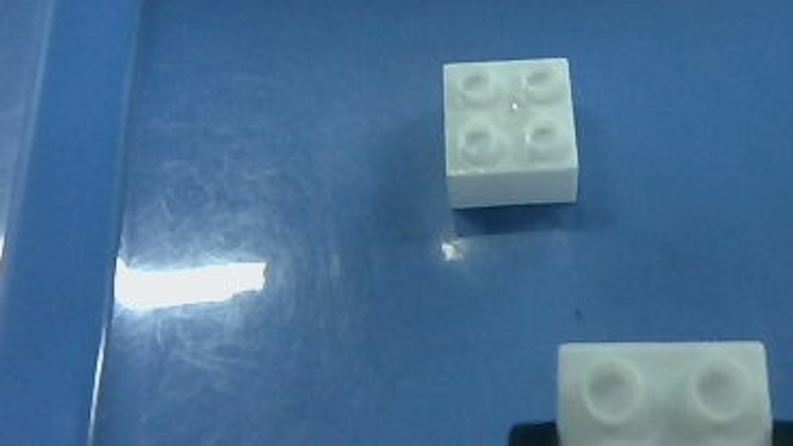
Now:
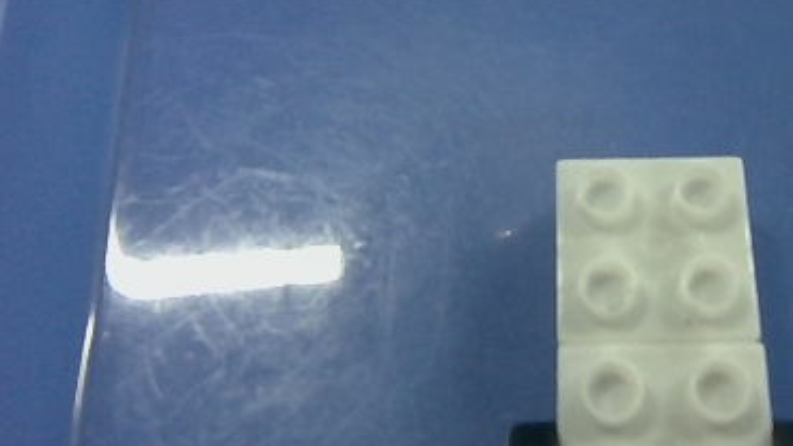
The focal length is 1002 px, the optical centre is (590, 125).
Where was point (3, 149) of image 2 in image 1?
[72, 47]
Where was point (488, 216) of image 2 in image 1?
[404, 103]
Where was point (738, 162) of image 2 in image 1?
[569, 57]
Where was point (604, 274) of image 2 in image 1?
[478, 125]
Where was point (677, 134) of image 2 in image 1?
[537, 50]
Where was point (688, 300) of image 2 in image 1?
[532, 138]
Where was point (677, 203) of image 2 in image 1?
[527, 81]
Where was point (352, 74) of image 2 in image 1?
[307, 11]
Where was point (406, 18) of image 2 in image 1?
out of view
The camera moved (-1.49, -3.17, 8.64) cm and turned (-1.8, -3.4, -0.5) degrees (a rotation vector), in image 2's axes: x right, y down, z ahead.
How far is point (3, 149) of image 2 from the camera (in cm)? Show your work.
Match in image 1: (72, 47)
Lens distortion: small
With the camera's turn undone = (72, 47) rotated by (1.8, 3.4, 0.5) degrees = (145, 14)
Shift in x = 145 − 3 = 142 px
Pixels from centre = 145 − 590 = -445 px
Depth = (focal length × move right − pixels from centre × move ahead) / shift = (1002 × (-1.49) − (-445) × 8.64) / 142 = (-1492.98 − (-3844.8)) / 142 = 2351.82 / 142 = 16.6 cm
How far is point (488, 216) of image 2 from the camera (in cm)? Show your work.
Match in image 1: (404, 103)
Lens distortion: small
With the camera's turn undone = (404, 103) rotated by (1.8, 3.4, 0.5) degrees = (465, 70)
Shift in y = 70 − 216 = -146 px
Pixels from centre = 70 − 125 = -55 px
Depth = (focal length × move down − pixels from centre × move ahead) / shift = (1002 × (-3.17) − (-55) × 8.64) / (-146) = (-3176.34 − (-475.2)) / (-146) = -2701.14 / (-146) = 18.5 cm
